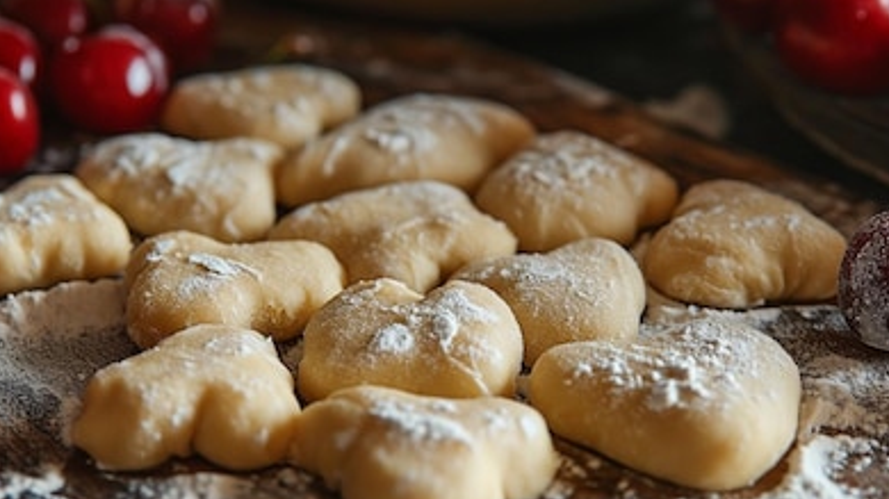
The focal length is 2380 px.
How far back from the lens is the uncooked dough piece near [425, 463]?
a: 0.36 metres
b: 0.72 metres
a
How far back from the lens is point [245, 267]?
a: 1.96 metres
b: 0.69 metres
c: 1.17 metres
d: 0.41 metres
d
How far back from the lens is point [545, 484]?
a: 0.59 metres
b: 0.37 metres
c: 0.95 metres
b
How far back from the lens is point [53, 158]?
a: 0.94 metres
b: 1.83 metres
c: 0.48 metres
c
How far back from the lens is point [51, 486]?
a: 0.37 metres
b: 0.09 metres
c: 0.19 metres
a
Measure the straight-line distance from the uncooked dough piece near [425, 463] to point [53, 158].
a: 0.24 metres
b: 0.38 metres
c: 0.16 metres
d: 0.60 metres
c
